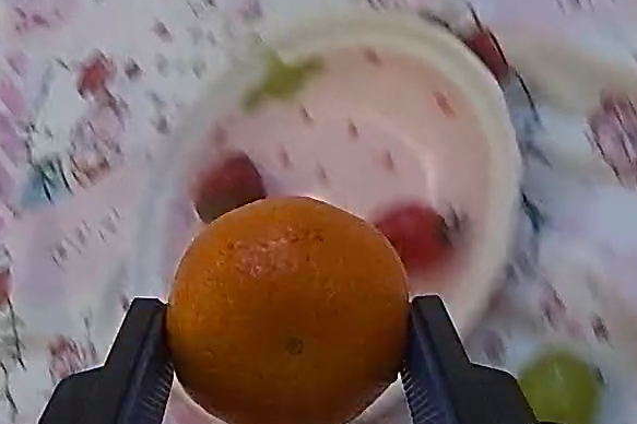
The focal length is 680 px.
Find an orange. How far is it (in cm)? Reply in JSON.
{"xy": [292, 297], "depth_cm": 10.4}
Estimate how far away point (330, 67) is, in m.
0.339
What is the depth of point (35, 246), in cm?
39.9
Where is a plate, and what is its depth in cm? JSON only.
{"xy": [401, 115], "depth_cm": 31.4}
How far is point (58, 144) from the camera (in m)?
0.429
